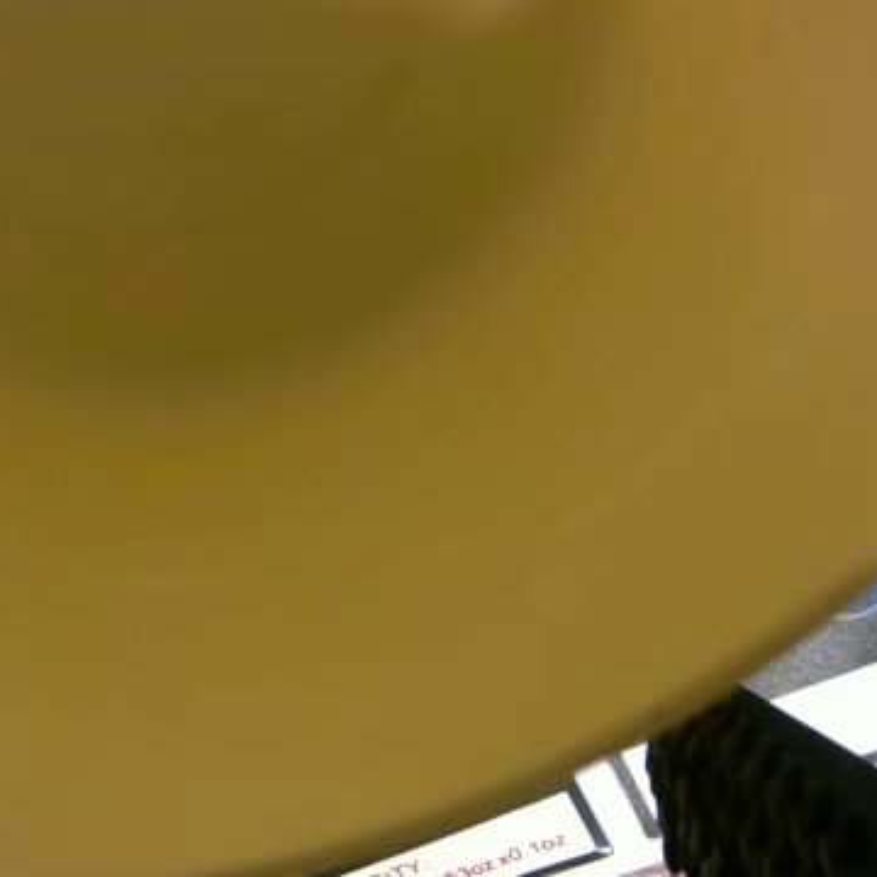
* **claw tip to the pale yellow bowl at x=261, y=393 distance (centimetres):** 4.9
